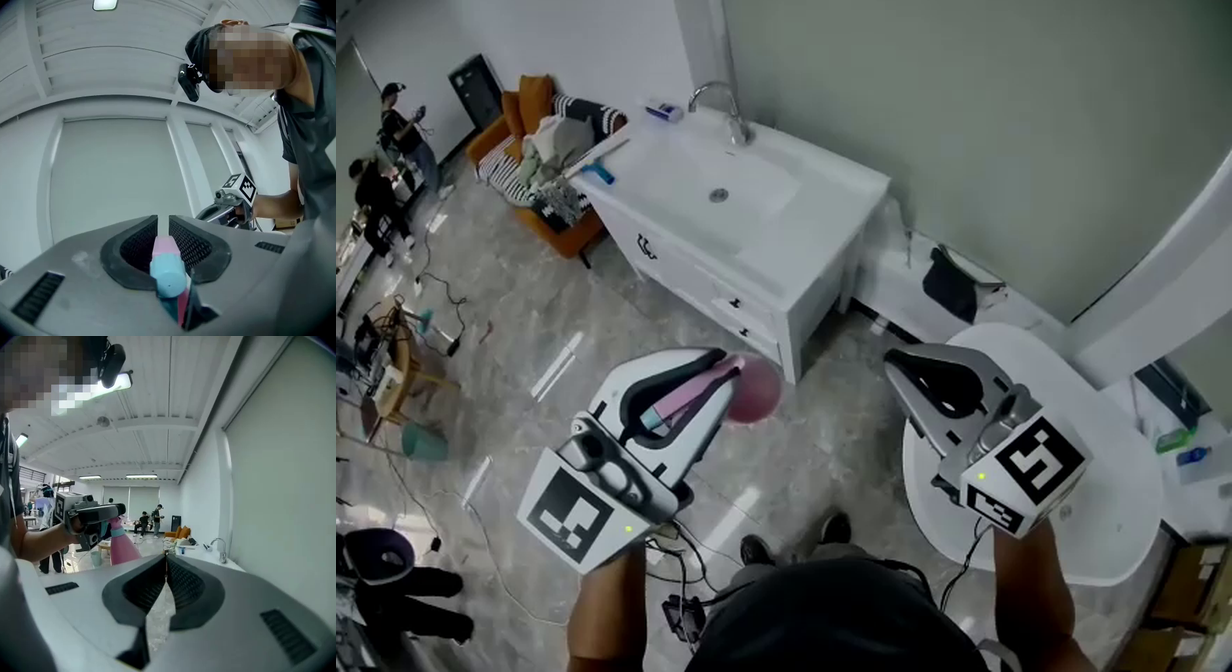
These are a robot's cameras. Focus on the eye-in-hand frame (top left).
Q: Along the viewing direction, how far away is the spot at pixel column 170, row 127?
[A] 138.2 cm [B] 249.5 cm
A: A
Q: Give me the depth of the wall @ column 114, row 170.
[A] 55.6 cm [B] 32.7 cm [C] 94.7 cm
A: C
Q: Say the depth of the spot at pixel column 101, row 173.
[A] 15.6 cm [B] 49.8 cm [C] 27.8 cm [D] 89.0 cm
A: D
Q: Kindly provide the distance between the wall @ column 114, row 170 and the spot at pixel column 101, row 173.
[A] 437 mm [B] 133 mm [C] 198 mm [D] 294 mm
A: B
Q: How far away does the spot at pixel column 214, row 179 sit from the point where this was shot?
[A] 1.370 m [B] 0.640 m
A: A
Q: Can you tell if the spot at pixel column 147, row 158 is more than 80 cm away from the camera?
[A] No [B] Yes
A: B
